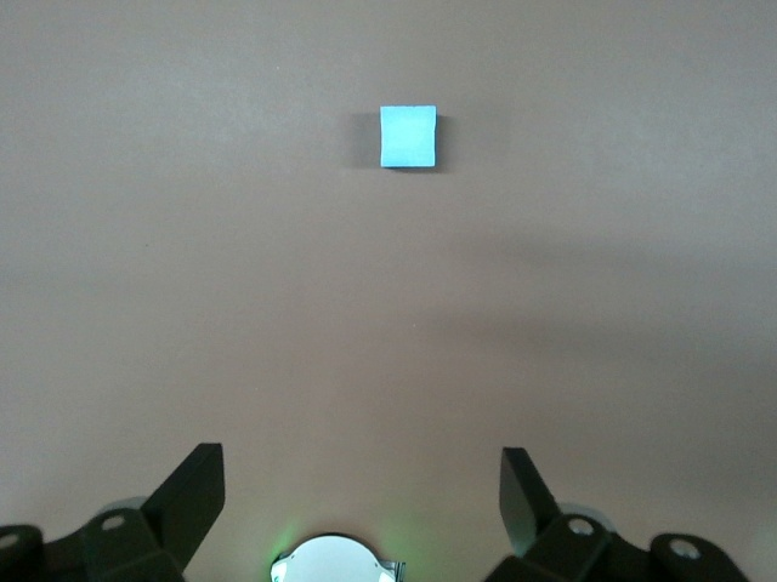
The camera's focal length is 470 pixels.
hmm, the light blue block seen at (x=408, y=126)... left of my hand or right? right
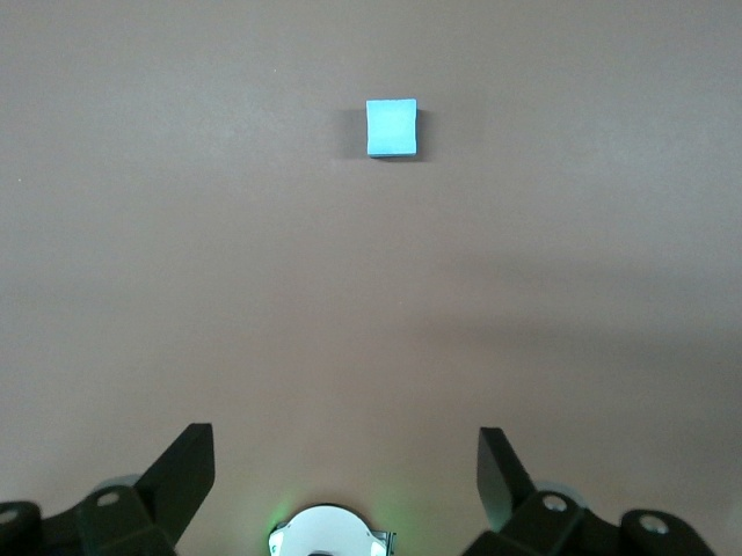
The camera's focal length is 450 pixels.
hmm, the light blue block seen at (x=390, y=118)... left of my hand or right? right
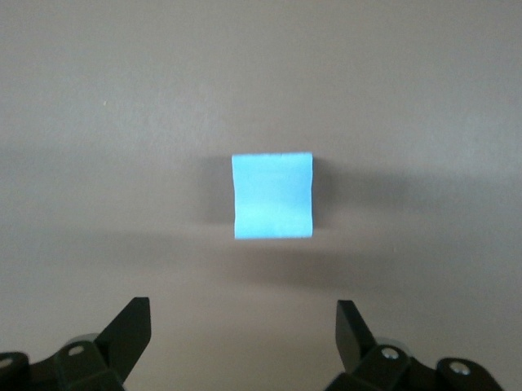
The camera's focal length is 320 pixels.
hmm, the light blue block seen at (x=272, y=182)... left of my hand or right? right
